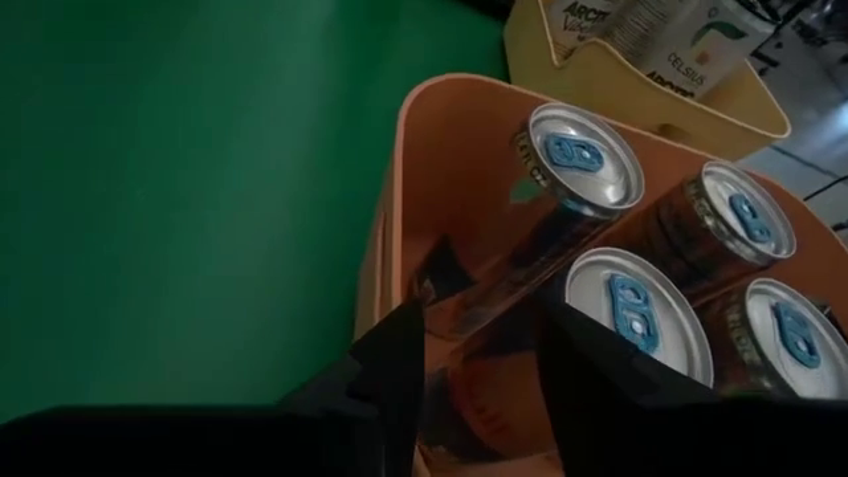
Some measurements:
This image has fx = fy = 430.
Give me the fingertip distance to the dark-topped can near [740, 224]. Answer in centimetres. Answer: 13 centimetres.
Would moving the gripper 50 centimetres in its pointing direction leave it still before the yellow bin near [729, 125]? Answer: No.
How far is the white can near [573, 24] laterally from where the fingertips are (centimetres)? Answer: 12 centimetres to the right.
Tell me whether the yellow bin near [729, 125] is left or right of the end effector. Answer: Right.
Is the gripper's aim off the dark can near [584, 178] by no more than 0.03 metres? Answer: No.
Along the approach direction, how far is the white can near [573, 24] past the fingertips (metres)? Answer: 0.35 metres.
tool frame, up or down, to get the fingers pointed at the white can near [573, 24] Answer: Up.
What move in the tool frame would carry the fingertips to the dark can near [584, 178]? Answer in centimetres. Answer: 5 centimetres to the right; 2 centimetres up; 6 centimetres forward.
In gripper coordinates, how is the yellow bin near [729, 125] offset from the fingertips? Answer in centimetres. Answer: 19 centimetres to the right; 3 centimetres up; 20 centimetres forward.
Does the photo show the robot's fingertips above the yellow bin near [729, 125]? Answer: No.
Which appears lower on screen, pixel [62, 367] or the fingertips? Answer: Pixel [62, 367].
